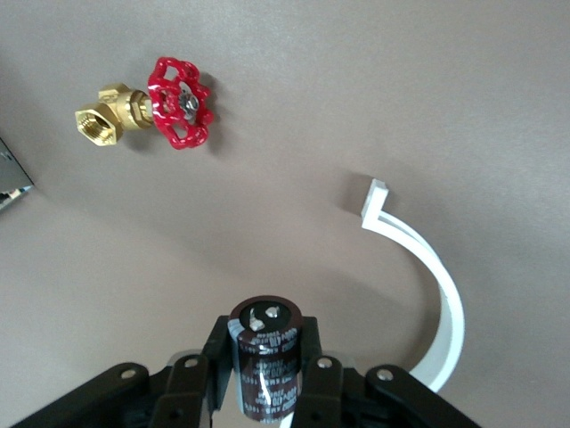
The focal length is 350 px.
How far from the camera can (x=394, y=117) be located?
0.208 meters

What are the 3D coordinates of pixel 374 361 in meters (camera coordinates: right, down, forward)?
(0.065, 0.109, 0.259)

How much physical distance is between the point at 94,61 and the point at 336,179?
0.178m

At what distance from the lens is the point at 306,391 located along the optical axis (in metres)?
0.099

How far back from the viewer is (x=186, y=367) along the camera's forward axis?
0.378 feet

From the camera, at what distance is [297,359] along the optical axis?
14.1cm

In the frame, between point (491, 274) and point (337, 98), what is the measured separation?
0.500 ft

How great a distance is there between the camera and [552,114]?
195mm

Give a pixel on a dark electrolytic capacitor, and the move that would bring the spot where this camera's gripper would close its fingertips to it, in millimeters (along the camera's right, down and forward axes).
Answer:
(264,342), offset (1, -15, -34)

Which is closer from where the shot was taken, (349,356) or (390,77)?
(390,77)

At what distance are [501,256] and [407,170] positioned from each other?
84 mm

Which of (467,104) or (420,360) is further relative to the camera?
(420,360)

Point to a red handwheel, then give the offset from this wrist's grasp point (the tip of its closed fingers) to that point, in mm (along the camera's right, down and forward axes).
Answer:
(156, 111), offset (-59, -118, 16)

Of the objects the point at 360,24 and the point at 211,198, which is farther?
the point at 211,198

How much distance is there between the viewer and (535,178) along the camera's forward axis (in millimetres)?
206

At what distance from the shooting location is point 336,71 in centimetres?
20.6

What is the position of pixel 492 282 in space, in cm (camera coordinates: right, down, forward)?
(13.6, 4.3, 22.8)

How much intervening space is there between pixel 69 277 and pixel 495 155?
1.070 ft

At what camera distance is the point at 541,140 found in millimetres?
199
